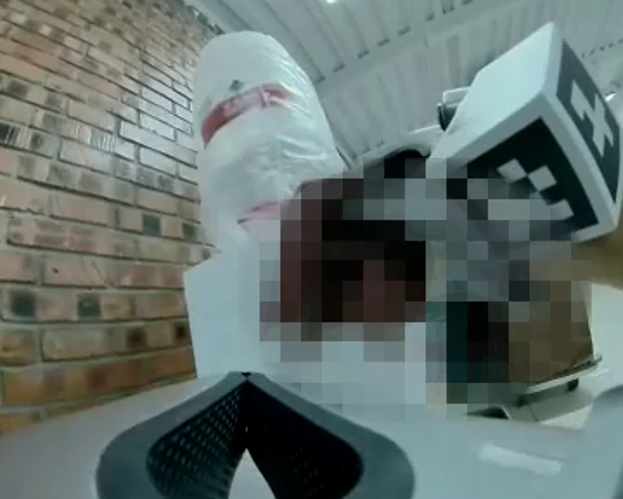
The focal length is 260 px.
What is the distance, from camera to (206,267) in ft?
1.101

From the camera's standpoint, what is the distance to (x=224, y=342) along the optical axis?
0.309 meters

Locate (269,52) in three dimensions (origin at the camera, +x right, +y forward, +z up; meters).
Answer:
(-0.062, 0.425, 0.375)

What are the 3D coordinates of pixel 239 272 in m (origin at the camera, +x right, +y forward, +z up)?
(-0.087, 0.310, -0.029)

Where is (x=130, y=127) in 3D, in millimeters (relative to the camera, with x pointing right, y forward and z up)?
(-423, 495, 305)

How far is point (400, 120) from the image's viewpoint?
3.253 metres

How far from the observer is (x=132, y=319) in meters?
0.386

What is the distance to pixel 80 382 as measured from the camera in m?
0.269

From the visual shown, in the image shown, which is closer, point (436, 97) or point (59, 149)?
point (59, 149)

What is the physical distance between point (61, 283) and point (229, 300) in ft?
0.923

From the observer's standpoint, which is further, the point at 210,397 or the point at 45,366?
the point at 45,366

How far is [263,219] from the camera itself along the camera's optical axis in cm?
34.2

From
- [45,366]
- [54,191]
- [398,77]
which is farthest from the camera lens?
[398,77]

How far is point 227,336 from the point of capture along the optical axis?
12.15 inches

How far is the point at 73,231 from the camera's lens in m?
0.323

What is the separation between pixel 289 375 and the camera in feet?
0.880

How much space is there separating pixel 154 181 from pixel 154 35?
26.78 inches

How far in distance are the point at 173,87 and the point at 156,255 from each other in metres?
0.610

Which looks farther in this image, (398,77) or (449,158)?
(398,77)

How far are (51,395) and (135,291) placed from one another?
0.767 feet

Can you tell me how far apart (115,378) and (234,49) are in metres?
0.639

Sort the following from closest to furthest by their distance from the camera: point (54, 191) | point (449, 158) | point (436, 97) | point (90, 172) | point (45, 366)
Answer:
point (449, 158) < point (45, 366) < point (54, 191) < point (90, 172) < point (436, 97)

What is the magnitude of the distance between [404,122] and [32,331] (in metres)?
3.904
